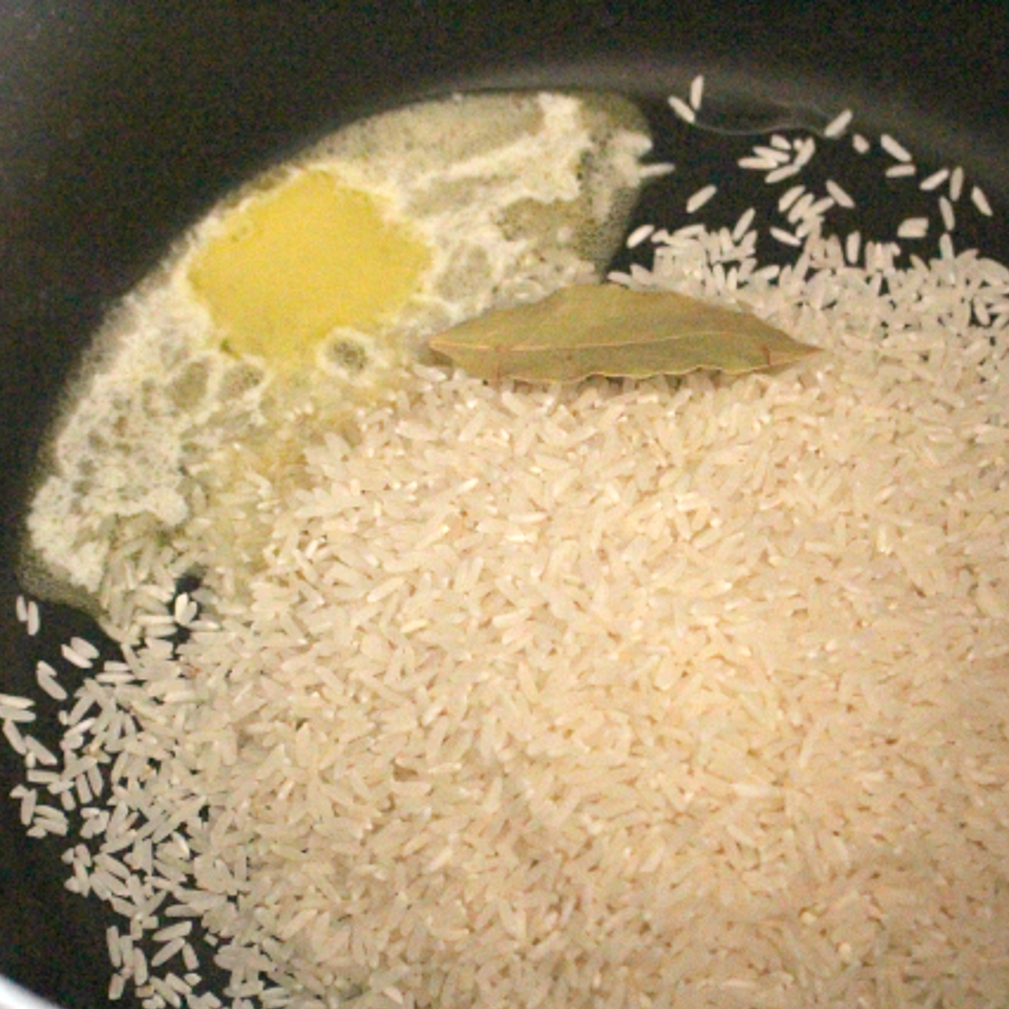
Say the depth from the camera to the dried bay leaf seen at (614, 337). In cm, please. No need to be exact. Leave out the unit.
34
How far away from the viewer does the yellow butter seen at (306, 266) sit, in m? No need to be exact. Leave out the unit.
0.36
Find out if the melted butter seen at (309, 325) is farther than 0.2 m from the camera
yes
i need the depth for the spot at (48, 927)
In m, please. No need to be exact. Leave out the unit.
0.31
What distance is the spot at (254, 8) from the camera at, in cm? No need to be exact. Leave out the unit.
35
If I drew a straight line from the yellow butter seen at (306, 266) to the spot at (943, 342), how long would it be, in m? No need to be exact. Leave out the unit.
0.11
